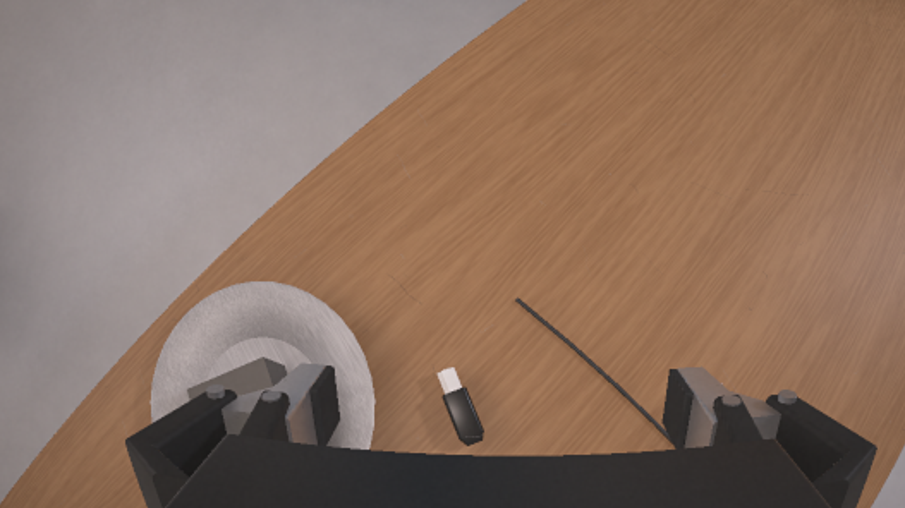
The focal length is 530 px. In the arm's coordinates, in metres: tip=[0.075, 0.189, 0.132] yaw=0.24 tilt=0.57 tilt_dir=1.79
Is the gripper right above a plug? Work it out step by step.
Plug: at (461, 409)
Spot straight below the gripper: (498, 421)
Error right in the image ≈ -0.023 m
Error up in the image ≈ 0.007 m
Image right, in the arm's axes = (cos(yaw), sin(yaw)) = (cos(0.24), sin(0.24)) = (0.971, 0.238)
Image up, in the arm's axes = (-sin(yaw), cos(yaw)) = (-0.238, 0.971)
Move = error right × image right + error up × image up = -0.023 × (0.971, 0.238) + 0.007 × (-0.238, 0.971) = (-0.024, 0.001) m
Target = tip + move = (0.075, 0.189) + (-0.024, 0.001) = (0.051, 0.190) m
Distance to move = √((-0.024)² + 0.001²) = 0.024 m
Lined up (within 0.02 m)? 0.024 ≥ 0.02, so no
